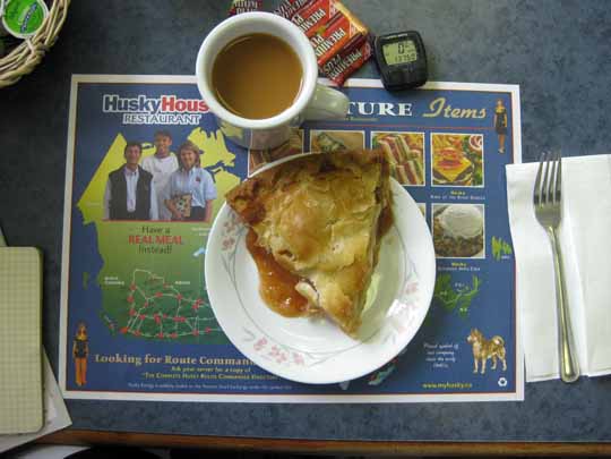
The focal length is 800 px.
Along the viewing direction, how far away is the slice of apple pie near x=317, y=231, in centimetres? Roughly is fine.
approximately 58 cm
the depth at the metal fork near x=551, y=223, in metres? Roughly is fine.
approximately 0.63 m
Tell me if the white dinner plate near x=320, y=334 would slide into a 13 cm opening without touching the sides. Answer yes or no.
no
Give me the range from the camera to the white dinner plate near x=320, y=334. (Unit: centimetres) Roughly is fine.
approximately 61 cm
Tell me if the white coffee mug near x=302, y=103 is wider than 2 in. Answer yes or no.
yes
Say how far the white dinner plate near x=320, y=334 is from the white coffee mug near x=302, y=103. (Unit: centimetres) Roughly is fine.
approximately 18 cm
